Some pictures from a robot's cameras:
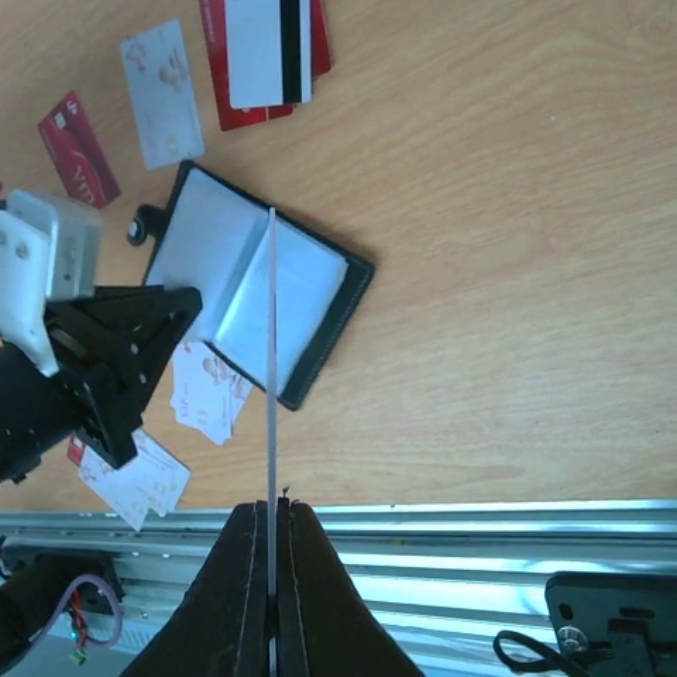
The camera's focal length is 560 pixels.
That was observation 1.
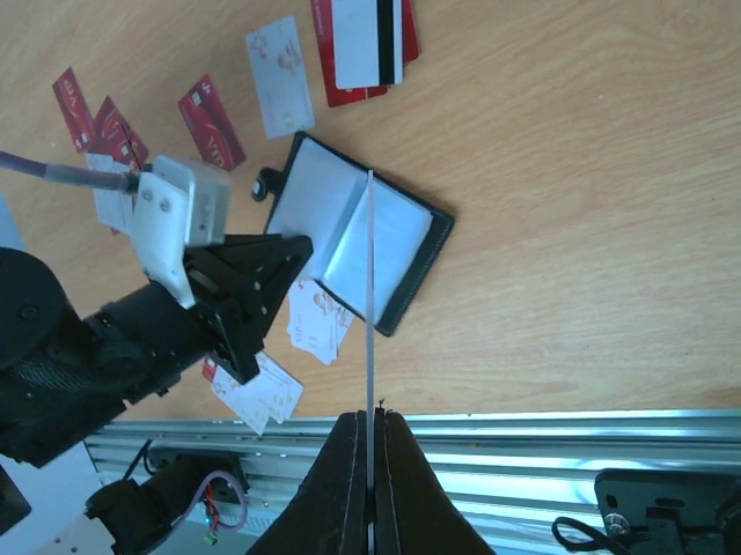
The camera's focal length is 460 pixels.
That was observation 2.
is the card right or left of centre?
left
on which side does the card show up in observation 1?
left
